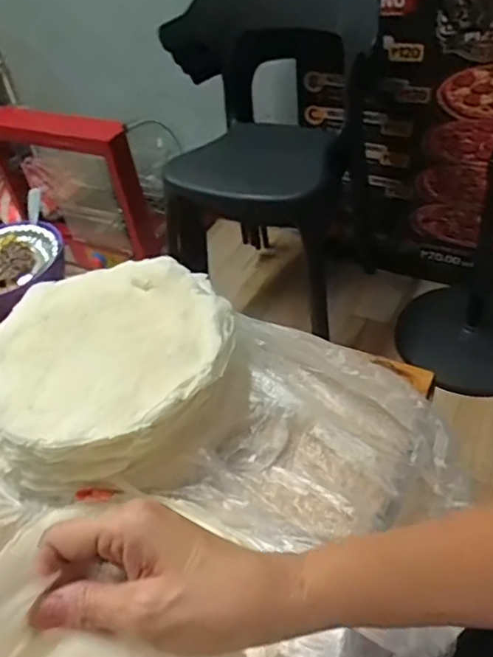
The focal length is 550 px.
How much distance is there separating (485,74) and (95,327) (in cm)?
116.0

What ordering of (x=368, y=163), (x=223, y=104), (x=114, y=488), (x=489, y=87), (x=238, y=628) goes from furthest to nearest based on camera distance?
(x=368, y=163) → (x=223, y=104) → (x=489, y=87) → (x=114, y=488) → (x=238, y=628)

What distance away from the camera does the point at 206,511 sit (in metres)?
0.442

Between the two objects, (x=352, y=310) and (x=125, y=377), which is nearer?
(x=125, y=377)

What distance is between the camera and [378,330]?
165.5 centimetres

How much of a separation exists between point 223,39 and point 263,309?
873 mm

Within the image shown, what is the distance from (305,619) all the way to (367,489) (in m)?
0.177

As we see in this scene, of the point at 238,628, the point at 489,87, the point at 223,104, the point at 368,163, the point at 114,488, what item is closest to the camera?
the point at 238,628

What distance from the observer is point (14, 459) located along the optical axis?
0.466 metres

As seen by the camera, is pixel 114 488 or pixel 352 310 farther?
pixel 352 310

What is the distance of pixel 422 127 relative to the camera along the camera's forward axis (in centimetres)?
138.2

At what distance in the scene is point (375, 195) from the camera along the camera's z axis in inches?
62.59

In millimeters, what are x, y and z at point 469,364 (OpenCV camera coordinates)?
(619, 100, 1510)

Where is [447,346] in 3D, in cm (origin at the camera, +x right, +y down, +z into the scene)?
(55.7, 5.1, 150.8)

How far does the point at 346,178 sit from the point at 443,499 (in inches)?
49.34

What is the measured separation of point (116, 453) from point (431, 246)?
1352mm

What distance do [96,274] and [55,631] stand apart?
0.359 meters

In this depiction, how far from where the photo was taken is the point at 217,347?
1.601 feet

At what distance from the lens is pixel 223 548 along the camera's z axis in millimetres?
298

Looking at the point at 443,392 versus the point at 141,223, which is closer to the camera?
the point at 443,392

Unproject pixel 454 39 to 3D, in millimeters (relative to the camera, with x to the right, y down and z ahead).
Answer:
(462, -640, 1190)

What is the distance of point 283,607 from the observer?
277 millimetres

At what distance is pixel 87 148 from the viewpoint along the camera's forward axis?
4.990ft
